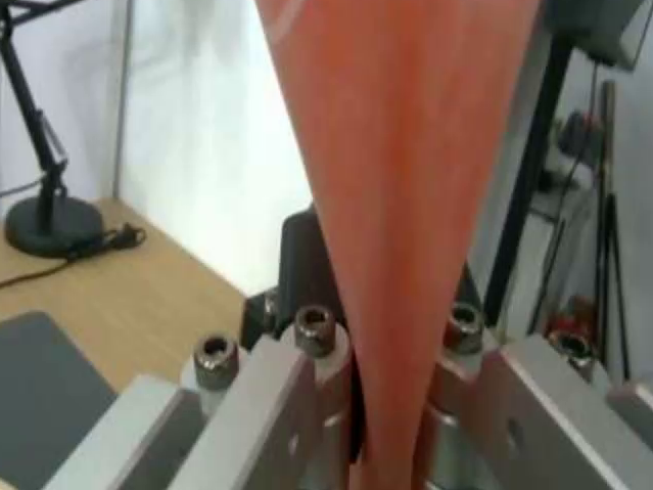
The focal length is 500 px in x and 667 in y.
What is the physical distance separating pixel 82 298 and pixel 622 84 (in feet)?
7.541

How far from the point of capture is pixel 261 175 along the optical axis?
0.755m

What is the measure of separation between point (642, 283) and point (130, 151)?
2.264m

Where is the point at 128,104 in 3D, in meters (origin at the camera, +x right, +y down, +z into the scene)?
(-0.375, -0.199, 0.919)

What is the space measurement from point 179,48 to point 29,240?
32.6 centimetres

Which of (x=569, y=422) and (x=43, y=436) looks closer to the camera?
(x=569, y=422)

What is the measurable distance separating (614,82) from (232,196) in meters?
2.032

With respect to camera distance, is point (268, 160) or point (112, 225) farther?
point (112, 225)

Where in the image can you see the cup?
(394, 104)

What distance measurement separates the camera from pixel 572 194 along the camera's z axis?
169.1 cm

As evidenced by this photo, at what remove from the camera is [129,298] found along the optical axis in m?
0.723

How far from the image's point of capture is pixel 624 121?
219.9 centimetres

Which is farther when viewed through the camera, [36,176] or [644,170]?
[644,170]

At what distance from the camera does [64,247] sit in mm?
740

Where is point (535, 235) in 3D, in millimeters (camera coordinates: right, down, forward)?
(633, -23, 1523)

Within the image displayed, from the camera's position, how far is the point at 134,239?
0.828m

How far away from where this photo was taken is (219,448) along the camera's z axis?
0.070 metres

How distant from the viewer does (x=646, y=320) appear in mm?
2297
